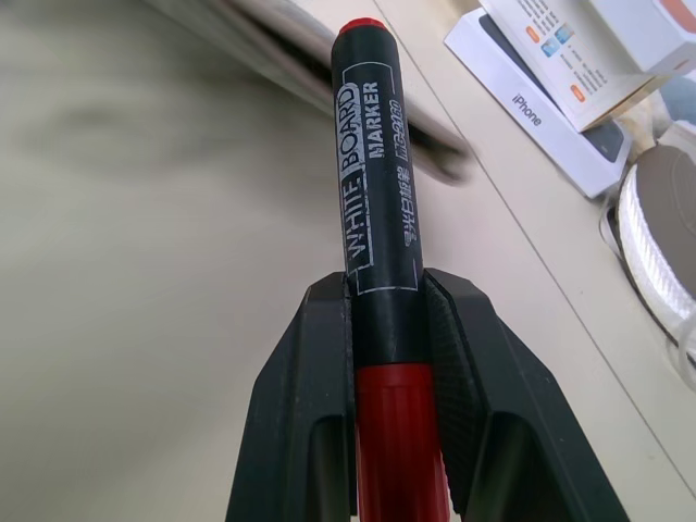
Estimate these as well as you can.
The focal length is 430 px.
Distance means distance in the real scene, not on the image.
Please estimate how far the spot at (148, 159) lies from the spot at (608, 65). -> About 31cm
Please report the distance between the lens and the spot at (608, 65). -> About 30cm
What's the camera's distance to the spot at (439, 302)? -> About 8cm
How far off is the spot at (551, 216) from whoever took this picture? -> About 31cm
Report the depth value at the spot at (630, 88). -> About 29cm
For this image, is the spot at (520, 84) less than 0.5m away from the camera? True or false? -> True
